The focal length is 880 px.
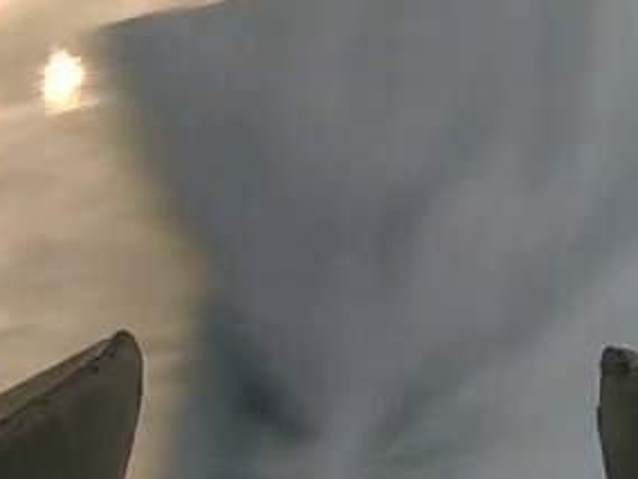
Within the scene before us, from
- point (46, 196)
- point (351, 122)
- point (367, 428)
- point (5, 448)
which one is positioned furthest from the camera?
point (367, 428)

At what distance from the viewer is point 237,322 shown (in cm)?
30.8

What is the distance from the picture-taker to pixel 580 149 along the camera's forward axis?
1.117 feet

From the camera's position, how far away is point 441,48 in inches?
12.35

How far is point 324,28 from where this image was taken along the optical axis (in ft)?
0.981

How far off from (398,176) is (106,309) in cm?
11.0

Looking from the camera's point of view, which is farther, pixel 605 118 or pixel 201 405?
pixel 605 118

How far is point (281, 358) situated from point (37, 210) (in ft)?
0.317

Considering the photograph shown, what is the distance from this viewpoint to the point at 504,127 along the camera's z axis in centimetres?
32.8

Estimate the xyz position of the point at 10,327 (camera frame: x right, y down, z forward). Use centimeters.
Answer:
(-9.6, 2.8, 28.4)

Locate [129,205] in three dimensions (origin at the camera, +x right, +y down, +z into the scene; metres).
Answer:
(-0.060, -0.011, 0.289)

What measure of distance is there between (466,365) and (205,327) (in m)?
0.105

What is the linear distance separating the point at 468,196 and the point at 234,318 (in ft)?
0.320

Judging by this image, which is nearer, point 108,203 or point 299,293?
point 108,203

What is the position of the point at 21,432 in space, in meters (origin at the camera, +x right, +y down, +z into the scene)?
(-0.035, 0.023, 0.107)

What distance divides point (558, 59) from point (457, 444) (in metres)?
0.156

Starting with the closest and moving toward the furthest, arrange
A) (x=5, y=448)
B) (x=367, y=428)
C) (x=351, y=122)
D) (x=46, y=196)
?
(x=5, y=448), (x=46, y=196), (x=351, y=122), (x=367, y=428)

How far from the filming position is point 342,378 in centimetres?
32.5

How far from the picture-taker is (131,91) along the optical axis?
283 millimetres

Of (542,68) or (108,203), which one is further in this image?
(542,68)

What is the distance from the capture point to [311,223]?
31.0 centimetres

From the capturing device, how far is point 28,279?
283mm

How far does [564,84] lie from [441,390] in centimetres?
12.8
